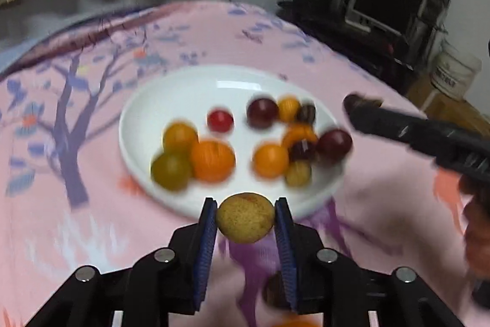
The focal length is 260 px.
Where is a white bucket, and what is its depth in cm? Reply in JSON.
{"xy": [455, 69], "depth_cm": 97.0}
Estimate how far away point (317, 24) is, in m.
1.19
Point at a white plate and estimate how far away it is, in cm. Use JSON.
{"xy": [187, 92], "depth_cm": 34.8}
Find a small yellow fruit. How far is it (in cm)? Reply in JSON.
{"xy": [247, 214], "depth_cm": 12.1}
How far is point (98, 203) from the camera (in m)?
0.22
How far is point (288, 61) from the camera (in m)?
0.49
